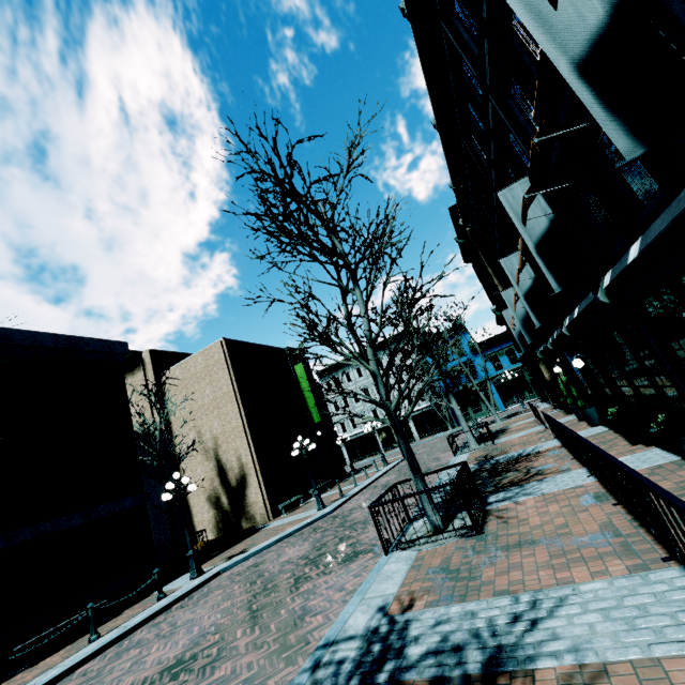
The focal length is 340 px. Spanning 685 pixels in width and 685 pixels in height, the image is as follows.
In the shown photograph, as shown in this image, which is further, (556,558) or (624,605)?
(556,558)

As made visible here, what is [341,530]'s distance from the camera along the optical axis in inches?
460

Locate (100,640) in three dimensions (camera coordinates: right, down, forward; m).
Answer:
(-6.34, 7.80, 8.96)

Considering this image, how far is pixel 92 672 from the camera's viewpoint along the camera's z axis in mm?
7371

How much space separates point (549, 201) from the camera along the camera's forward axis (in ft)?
27.7

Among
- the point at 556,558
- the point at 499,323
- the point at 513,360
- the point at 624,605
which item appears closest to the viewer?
the point at 624,605

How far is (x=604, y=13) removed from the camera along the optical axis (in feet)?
11.3

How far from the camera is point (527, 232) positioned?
26.6 ft

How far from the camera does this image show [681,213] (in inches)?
159

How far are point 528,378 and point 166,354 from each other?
35.8 meters

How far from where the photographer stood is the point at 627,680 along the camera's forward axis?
2.70 meters

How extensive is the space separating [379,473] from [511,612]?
64.5 feet

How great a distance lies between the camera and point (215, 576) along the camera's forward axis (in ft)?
38.4

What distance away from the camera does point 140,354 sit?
25.3 m

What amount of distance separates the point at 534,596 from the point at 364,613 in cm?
250

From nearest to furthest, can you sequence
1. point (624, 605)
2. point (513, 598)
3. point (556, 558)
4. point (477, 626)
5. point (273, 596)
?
point (624, 605), point (477, 626), point (513, 598), point (556, 558), point (273, 596)

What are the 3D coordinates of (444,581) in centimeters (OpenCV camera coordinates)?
(159, 372, 532)

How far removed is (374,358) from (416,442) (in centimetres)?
3487

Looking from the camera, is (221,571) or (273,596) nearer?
(273,596)

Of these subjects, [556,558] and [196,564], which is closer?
[556,558]

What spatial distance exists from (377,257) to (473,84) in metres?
7.08

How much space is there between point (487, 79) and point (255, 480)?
68.9ft

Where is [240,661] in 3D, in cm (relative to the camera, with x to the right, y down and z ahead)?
(-163, 510, 547)
